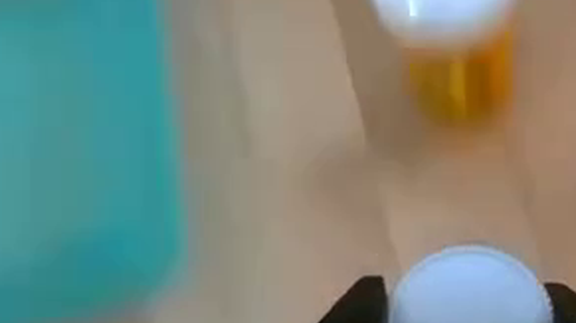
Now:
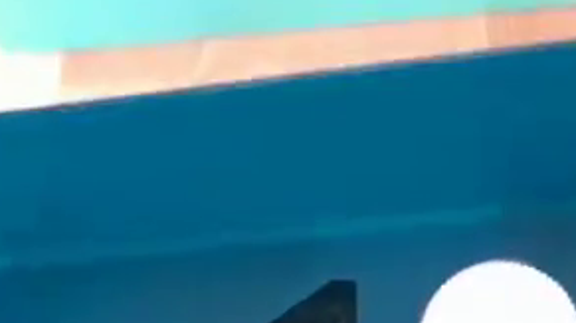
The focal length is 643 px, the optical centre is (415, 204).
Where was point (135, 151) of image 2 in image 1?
out of view
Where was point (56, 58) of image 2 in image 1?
out of view
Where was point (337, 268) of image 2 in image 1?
out of view
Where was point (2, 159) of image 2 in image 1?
out of view
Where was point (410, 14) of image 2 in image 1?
out of view
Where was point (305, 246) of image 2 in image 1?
out of view
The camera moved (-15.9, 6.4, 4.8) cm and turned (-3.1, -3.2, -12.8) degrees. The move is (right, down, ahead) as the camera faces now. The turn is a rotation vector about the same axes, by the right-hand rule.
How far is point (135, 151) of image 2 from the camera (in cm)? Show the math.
Same point in image 1: out of view, so can't triangulate
Depth ≈ 13.7 cm
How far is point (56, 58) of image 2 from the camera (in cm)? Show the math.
Same point in image 1: out of view, so can't triangulate
Depth ≈ 21.1 cm
